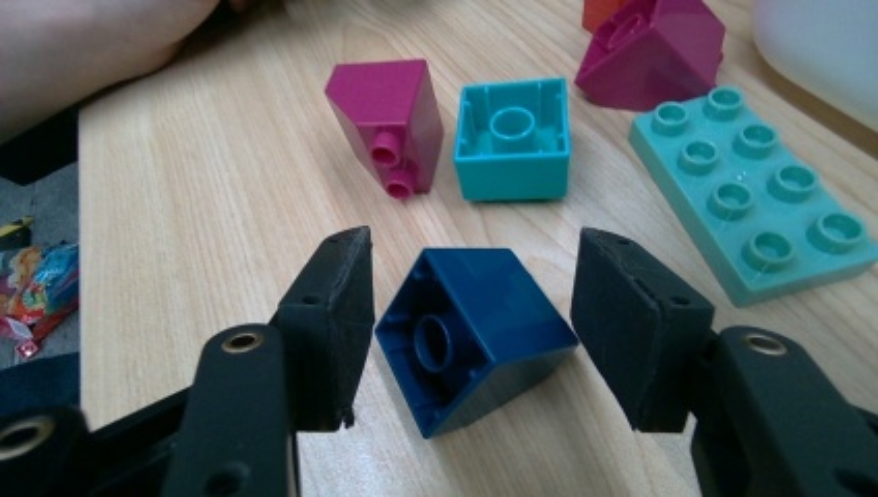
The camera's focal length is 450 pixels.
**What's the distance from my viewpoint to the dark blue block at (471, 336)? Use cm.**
The depth is 9.6 centimetres.

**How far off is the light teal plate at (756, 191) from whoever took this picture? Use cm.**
Approximately 11.8 centimetres.

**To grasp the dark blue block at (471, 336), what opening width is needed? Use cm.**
Looks like 4.1 centimetres.

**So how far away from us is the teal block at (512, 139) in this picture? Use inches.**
5.1 inches or so.

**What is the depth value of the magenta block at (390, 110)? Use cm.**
Close to 13.1 centimetres.

